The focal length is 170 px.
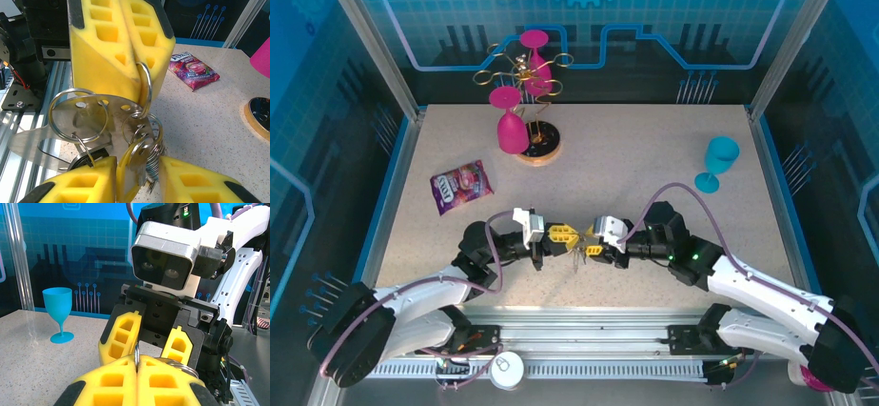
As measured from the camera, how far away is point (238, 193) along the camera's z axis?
0.056 m

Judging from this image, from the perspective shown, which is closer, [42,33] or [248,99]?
[42,33]

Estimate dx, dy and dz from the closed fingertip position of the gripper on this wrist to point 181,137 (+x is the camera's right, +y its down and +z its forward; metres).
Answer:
(0.098, 0.040, 0.265)

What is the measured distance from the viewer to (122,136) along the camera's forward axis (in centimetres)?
8.2

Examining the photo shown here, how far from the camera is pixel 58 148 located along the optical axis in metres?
0.297

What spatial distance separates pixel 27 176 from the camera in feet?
0.845

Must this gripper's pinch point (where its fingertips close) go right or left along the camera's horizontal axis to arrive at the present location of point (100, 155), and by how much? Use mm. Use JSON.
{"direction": "left", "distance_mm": 20}

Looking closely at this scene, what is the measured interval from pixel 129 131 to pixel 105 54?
0.037 metres

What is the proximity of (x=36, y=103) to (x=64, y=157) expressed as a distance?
0.454ft

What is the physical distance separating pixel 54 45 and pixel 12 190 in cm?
24.2

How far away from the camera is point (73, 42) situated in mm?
68

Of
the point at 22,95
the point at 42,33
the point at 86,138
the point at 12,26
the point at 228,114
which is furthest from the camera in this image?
the point at 228,114

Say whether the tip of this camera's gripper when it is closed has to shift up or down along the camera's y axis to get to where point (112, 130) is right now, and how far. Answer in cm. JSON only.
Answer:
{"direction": "up", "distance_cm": 2.2}

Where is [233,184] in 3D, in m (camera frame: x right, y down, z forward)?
(0.037, 0.030, 0.061)

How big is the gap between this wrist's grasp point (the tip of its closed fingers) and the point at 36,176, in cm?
24.5

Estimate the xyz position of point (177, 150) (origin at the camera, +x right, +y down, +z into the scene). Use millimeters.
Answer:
(84, 96, 334)

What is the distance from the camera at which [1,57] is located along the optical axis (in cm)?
30.5

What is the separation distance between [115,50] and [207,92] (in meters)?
0.472

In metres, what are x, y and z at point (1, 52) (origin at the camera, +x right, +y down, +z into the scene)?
(-0.240, -0.090, 0.293)

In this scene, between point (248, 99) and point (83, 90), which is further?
point (248, 99)

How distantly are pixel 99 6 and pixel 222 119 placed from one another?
1.387 ft

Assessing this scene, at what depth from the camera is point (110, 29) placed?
0.240ft

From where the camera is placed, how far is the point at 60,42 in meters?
0.121

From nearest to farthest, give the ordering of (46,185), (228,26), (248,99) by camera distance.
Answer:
(46,185) < (248,99) < (228,26)

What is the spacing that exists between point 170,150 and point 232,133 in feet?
0.564

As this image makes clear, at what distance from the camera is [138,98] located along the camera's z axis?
67 mm

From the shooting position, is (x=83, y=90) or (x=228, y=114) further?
(x=228, y=114)
